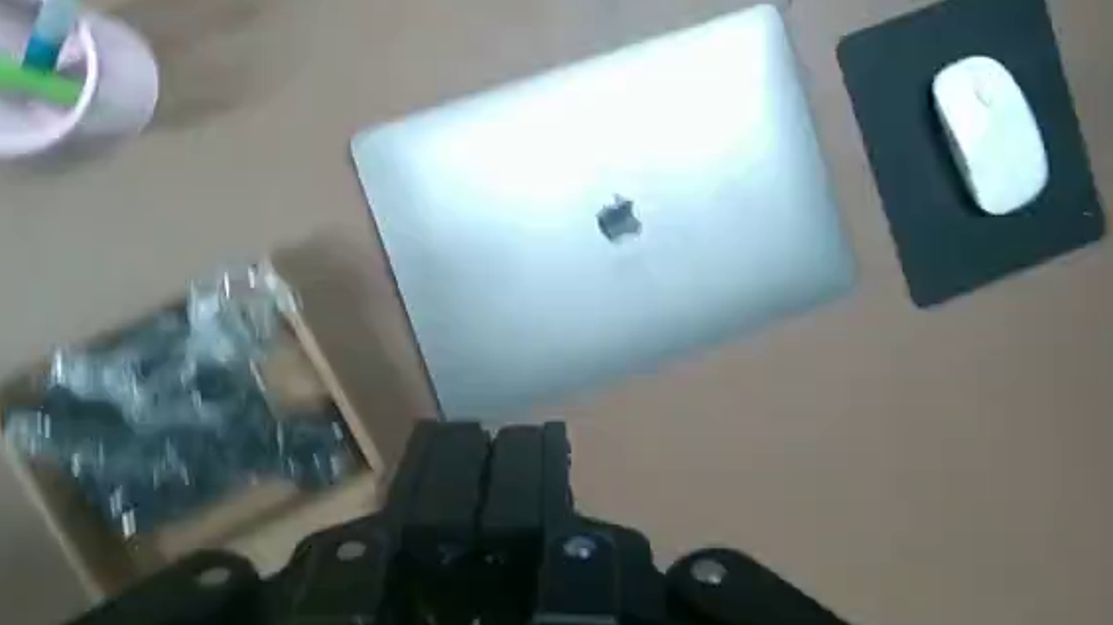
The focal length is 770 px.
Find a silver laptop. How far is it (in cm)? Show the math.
Pixel: (599, 217)
Edges: (398, 285), (818, 152)
Size in the image = √((818 - 398)² + (285 - 152)²) = 441 px
Actual size ≈ 30.5 cm
Distance from the camera = focal length × actual size / size in the image = 770 × 30.5 / 441 = 53.3 cm
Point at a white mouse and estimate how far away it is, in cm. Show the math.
Pixel: (980, 103)
Edges: (965, 60), (1020, 208)
Size in the image = √((1020 - 965)² + (208 - 60)²) = 158 px
Actual size ≈ 11.3 cm
Distance from the camera = focal length × actual size / size in the image = 770 × 11.3 / 158 = 55.1 cm
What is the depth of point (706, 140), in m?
0.52
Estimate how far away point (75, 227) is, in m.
0.49
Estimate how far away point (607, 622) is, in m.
0.09
